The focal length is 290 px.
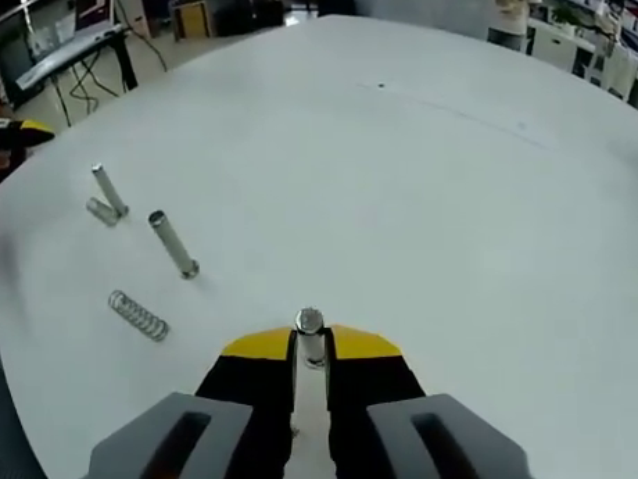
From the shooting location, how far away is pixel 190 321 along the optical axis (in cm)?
17.7

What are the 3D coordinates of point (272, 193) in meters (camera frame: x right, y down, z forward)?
(-0.040, -0.040, 0.252)

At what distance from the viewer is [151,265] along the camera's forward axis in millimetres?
206

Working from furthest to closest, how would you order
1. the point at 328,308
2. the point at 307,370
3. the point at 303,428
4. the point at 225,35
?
1. the point at 225,35
2. the point at 328,308
3. the point at 307,370
4. the point at 303,428

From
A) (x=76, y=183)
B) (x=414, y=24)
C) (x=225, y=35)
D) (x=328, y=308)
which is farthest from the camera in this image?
(x=225, y=35)

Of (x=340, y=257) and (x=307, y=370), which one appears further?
(x=340, y=257)

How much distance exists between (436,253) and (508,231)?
74 millimetres

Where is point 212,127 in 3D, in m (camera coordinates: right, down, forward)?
(-0.136, -0.142, 0.340)

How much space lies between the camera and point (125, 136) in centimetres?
35.3

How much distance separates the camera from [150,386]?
0.478 feet

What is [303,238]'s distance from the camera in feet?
0.720

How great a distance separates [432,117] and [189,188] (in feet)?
0.977

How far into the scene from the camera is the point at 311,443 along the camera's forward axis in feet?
0.422

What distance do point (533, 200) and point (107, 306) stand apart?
1.257ft

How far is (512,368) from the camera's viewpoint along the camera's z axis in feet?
0.465

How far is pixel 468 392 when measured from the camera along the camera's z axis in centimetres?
13.8

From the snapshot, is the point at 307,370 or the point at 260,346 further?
the point at 307,370

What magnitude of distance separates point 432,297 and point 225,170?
0.730 ft

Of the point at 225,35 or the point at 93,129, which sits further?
the point at 225,35

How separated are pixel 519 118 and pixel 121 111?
0.685 metres

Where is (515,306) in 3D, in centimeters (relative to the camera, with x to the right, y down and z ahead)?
(13.6, 5.0, 16.8)

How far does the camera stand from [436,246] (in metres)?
0.207

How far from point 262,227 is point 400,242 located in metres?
0.105
